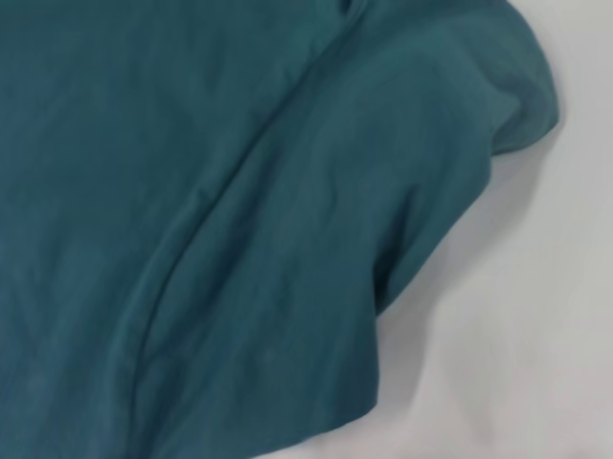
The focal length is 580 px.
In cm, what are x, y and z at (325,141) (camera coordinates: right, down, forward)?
(0.5, -3.6, 23.1)

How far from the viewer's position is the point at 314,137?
0.232m

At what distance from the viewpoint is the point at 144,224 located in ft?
0.730

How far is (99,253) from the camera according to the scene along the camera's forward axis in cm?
21.9

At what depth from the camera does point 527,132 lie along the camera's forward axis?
0.235 metres

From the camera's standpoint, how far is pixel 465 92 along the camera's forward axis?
8.95 inches

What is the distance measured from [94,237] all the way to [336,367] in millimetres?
103

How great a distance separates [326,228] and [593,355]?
0.114 meters

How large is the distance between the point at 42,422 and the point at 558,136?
9.00 inches

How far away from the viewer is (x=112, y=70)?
0.237 m

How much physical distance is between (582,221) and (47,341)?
0.211 m

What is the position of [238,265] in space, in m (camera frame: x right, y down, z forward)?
(-0.028, 0.013, 0.222)

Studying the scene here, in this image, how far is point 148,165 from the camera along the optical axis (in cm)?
22.8

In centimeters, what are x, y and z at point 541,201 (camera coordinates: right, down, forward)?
(9.3, -1.2, 23.8)

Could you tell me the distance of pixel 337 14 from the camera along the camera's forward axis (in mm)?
247

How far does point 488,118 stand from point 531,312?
0.253 ft

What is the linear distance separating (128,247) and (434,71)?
13.7cm

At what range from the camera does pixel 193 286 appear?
0.217 metres
